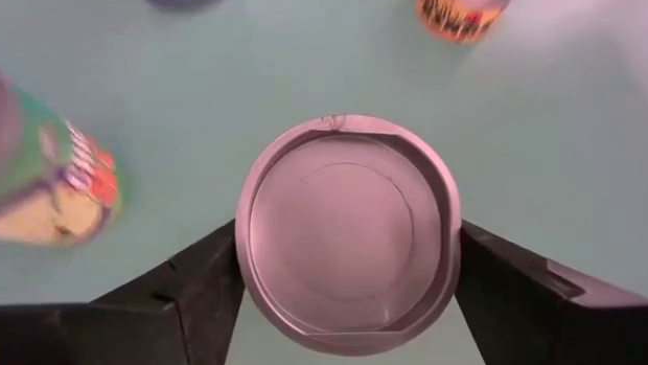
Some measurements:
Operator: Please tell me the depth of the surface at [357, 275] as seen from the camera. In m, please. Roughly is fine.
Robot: 0.10 metres
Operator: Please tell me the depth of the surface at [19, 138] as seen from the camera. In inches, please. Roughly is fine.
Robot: 5 inches
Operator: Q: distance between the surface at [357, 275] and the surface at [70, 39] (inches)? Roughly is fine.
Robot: 10 inches
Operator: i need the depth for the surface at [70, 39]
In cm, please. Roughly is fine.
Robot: 22 centimetres
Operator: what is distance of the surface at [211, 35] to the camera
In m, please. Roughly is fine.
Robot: 0.23 metres
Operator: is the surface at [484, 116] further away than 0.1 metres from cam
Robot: yes
